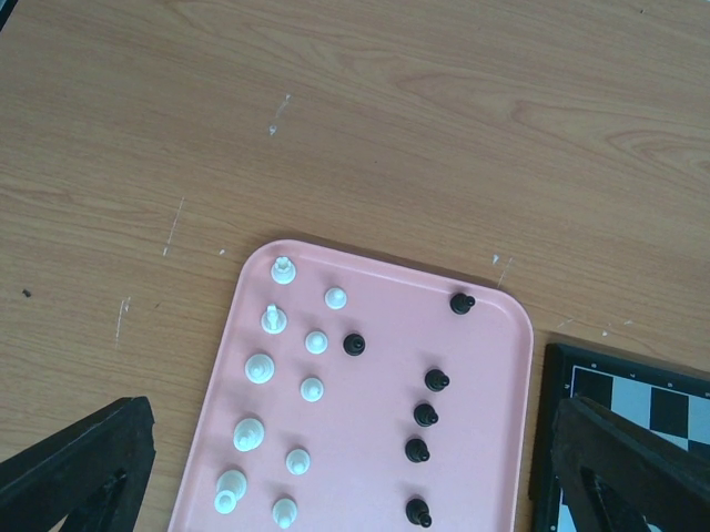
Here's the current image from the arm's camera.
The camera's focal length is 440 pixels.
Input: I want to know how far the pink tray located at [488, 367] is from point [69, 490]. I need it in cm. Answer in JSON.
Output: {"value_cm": 29.6}
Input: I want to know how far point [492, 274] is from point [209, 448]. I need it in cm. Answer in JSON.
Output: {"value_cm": 24.1}
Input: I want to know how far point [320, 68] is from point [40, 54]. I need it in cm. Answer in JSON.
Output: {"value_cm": 21.7}
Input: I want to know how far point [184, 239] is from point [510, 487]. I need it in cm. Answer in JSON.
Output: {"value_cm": 29.0}
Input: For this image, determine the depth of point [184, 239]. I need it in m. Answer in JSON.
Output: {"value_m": 0.315}
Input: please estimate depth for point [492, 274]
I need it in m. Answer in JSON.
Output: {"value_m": 0.343}
